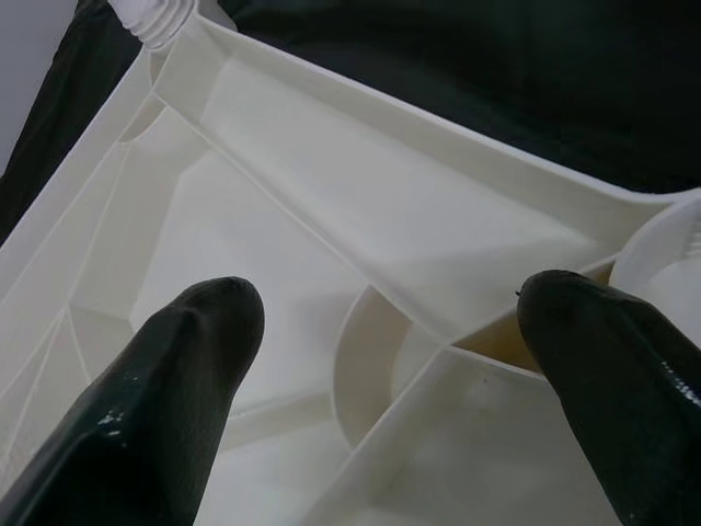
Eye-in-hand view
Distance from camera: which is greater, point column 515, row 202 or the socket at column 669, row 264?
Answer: Looks like point column 515, row 202.
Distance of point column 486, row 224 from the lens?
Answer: Close to 0.133 meters.
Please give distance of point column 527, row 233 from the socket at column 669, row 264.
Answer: Just about 0.034 meters.
